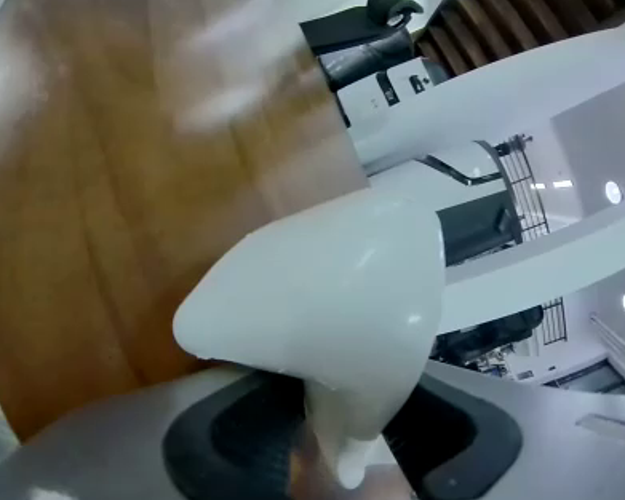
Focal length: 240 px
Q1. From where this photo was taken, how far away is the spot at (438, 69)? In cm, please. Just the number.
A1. 142.3

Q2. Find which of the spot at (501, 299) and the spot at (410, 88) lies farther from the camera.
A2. spot at (410, 88)

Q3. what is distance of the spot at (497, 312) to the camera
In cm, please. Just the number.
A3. 80.6

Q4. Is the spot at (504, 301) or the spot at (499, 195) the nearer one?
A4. spot at (504, 301)

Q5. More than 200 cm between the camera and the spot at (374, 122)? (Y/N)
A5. N

